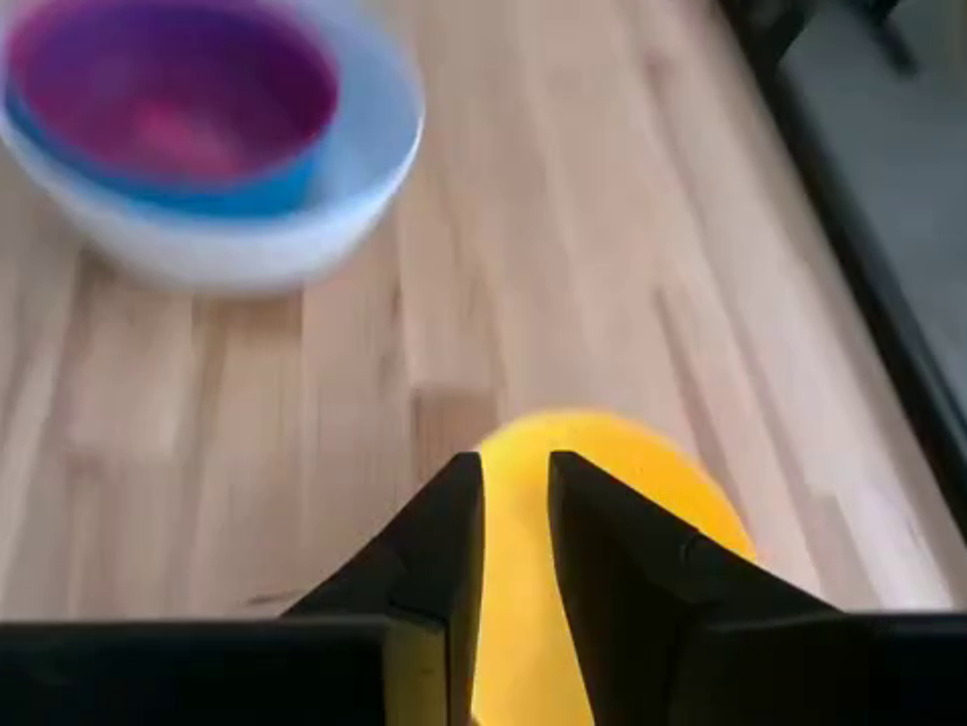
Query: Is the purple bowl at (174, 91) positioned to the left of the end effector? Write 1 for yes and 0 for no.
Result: 1
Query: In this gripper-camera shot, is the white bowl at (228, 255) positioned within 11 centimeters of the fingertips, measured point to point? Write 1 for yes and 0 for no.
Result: 0
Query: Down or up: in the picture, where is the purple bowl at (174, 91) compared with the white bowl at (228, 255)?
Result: Up
